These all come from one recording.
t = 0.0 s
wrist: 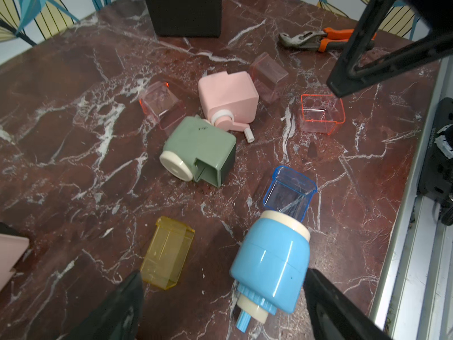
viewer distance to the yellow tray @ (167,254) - 19cm
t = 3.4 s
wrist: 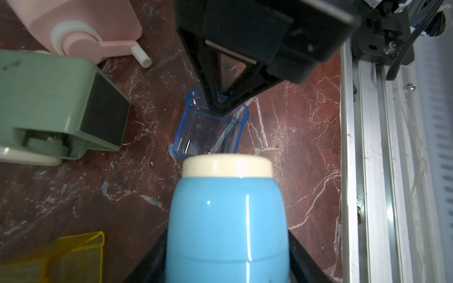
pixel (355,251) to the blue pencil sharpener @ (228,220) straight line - 16cm
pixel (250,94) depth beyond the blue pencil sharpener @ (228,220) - 6cm
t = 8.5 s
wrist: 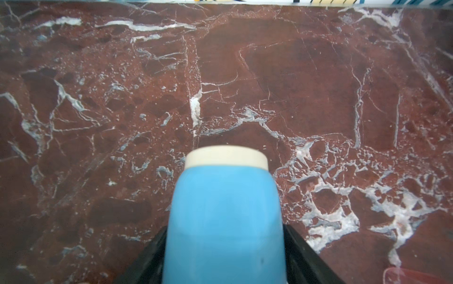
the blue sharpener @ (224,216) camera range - 6cm
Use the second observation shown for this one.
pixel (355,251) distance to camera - 14cm
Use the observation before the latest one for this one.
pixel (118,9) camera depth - 14cm
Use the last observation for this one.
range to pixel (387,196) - 15cm
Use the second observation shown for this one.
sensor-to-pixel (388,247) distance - 15cm
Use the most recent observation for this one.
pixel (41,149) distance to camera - 16cm
